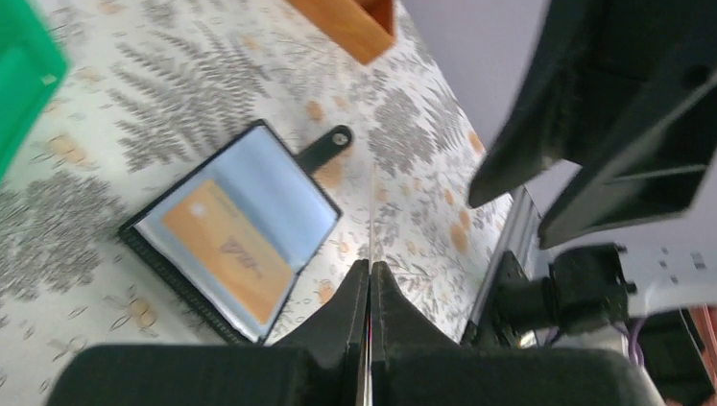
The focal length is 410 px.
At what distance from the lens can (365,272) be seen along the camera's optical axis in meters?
0.128

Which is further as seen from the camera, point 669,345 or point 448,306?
point 669,345

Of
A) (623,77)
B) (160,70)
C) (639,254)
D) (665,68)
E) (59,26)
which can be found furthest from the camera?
(639,254)

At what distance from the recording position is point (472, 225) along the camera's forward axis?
0.551 m

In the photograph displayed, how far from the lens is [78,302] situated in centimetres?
20.6

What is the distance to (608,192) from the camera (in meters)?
0.162

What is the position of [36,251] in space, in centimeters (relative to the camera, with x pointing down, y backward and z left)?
(2.4, -20.2, 15.4)

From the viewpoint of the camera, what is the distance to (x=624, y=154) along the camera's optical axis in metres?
0.152

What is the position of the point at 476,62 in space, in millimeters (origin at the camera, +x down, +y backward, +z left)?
(-231, -677, -195)

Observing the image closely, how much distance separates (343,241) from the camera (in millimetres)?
358

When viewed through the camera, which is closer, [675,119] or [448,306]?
[675,119]

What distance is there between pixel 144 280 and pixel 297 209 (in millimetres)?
117

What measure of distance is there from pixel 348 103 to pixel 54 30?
25.4 centimetres

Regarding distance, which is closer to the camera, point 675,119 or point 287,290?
point 675,119

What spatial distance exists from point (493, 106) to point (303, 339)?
2.275ft

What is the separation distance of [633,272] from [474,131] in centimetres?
33.9

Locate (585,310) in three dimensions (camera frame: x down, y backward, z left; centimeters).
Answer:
(11.3, -41.7, -23.9)

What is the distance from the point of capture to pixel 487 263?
542 mm

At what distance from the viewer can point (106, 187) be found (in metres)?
0.235

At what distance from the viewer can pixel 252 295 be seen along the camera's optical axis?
251 mm

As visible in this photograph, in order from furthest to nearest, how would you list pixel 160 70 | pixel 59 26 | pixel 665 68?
pixel 160 70
pixel 59 26
pixel 665 68

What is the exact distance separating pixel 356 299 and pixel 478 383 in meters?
0.073

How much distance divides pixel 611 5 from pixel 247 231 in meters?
0.234
